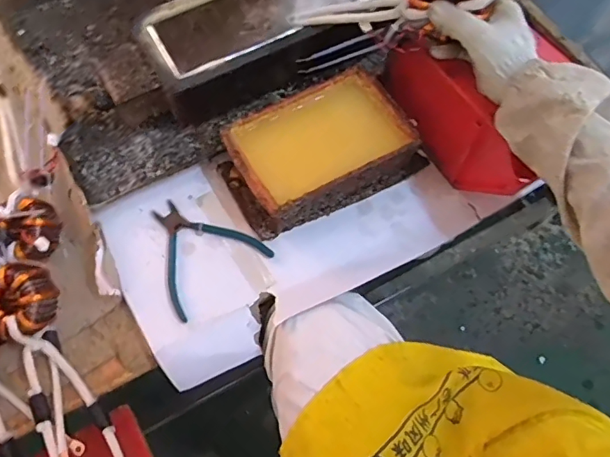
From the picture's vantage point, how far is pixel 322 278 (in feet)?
1.881

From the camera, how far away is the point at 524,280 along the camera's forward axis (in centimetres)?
143.6

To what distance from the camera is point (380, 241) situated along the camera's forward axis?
1.960 feet

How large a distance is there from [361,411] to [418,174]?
0.304 m

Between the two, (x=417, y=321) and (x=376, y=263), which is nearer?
(x=376, y=263)

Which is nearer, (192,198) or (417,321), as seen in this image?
(192,198)

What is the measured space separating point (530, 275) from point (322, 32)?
108.6 cm

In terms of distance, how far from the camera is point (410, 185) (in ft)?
2.074

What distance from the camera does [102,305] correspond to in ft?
1.865

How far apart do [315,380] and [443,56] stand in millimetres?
370

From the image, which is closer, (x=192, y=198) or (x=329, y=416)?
(x=329, y=416)

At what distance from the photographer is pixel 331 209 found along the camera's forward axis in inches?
23.74

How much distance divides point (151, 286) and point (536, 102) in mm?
435

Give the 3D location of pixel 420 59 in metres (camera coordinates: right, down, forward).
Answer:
(0.130, -0.191, 0.583)

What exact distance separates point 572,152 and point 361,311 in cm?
25.8

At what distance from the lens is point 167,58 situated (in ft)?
1.982

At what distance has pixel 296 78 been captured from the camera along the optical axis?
0.648 metres

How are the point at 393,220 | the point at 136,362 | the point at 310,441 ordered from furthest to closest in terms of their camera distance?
the point at 393,220 → the point at 136,362 → the point at 310,441

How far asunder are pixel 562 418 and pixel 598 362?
1020 mm

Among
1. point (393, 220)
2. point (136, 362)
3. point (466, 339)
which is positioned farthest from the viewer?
point (466, 339)

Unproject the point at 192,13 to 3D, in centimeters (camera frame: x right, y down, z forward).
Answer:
(-14.2, -26.8, 62.4)

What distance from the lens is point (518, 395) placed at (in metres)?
0.522

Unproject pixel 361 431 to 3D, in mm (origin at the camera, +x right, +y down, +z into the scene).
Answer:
(50, 185, 464)
